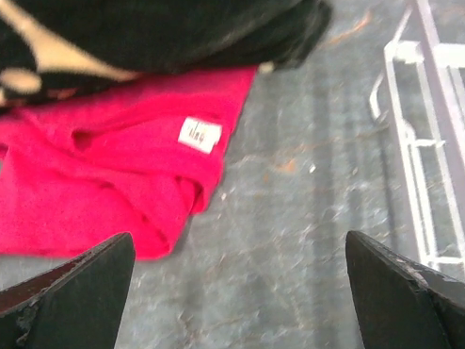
What lateral offset separates the red cloth @ (97, 167) from the gripper's fingertips?
a: 0.10 m right b: 0.10 m left
b: 0.10 m left
At what distance from the camera does the red cloth @ (97, 167) appear?
a: 0.26 m b: 0.17 m c: 0.11 m
a: 0.26 m
